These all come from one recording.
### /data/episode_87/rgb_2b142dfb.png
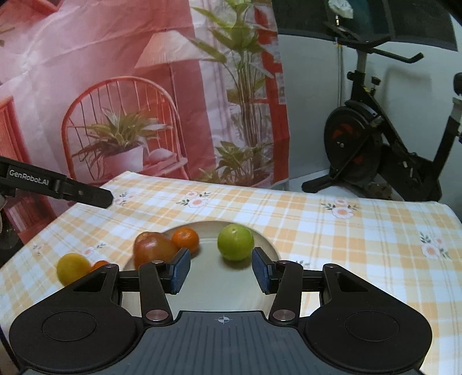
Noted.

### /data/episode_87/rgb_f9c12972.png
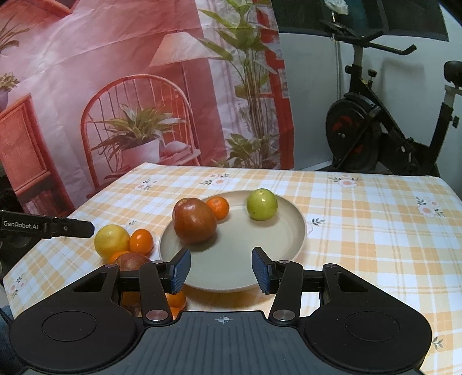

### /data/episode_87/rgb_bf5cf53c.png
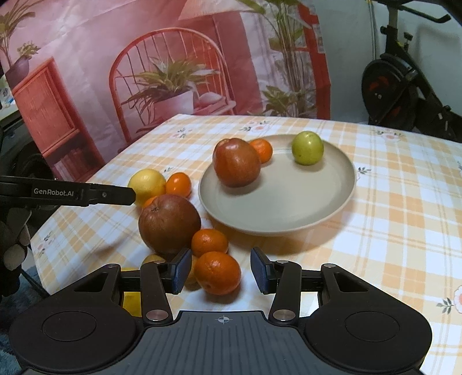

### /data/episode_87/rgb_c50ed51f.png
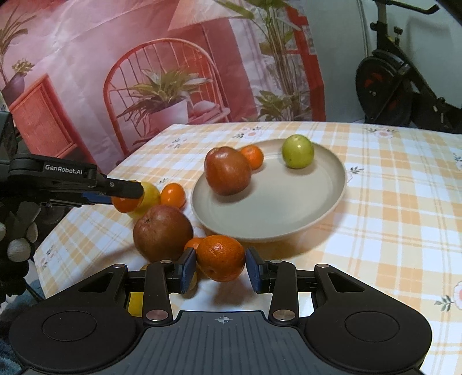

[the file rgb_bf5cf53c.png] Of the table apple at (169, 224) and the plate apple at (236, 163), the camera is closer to the table apple.
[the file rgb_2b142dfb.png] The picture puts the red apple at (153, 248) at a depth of 23.2 cm.
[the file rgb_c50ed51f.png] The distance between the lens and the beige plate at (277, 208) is 24.6 cm.
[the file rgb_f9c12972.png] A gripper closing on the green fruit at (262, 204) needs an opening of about 4.6 cm.
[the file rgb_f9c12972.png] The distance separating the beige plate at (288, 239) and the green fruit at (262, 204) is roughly 6.2 cm.
